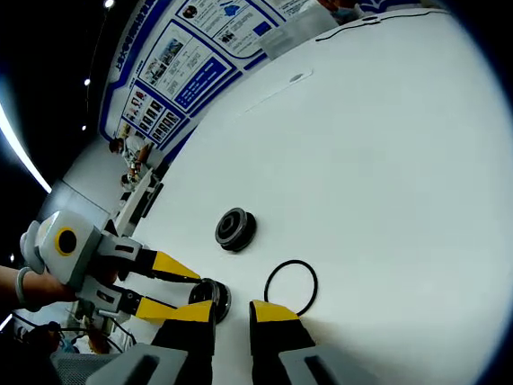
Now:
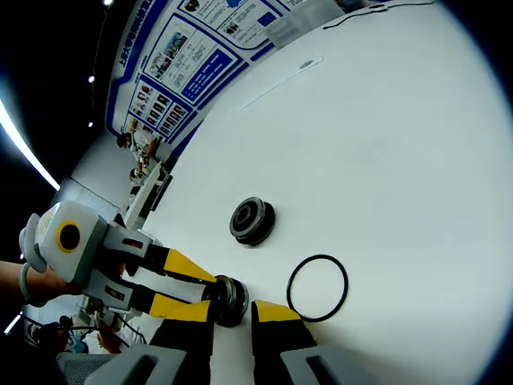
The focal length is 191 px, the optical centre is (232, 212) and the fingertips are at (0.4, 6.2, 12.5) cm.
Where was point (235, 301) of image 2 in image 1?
[218, 302]
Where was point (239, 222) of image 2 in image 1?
[223, 231]
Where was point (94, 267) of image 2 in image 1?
[88, 273]
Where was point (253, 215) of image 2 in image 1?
[236, 224]
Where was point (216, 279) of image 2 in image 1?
[203, 281]
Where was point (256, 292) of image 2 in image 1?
[238, 294]
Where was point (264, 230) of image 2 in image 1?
[246, 238]
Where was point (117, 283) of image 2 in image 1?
[108, 288]
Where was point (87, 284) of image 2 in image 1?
[80, 288]
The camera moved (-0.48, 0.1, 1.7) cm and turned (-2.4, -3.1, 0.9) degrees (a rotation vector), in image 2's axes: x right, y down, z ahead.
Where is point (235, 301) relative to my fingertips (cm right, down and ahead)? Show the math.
Match in image 1: (218, 302)
Lens distortion: too large to triangulate
Estimated depth: about 13.1 cm
Right of the camera: about 0.2 cm
Down from the camera: about 6.6 cm
Offset = (right, down, depth) - fingertips = (0.2, 6.6, 13.1) - (0.4, 6.2, 12.5) = (-0.2, 0.4, 0.6) cm
Between the fingers? maybe
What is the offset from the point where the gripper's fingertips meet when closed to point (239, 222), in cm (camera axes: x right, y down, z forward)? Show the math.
Match in image 1: (223, 231)
Lens distortion: small
With the camera's turn undone = (223, 231) rotated by (2.4, 3.1, -0.9) degrees = (234, 223)
Shift in x = 234 - 239 = -5 px, too small to triangulate
Estimated depth: about 16.7 cm
Right of the camera = (x - centre x) * depth / focal length = (239 - 232) * 16.7 / 191 = 0.6 cm
Down from the camera = (y - centre y) * depth / focal length = (222 - 212) * 16.7 / 191 = 0.9 cm
Offset = (right, down, depth) - fingertips = (0.6, 0.9, 16.7) - (0.4, 6.2, 12.5) = (0.2, -5.3, 4.2) cm
Between the fingers? no
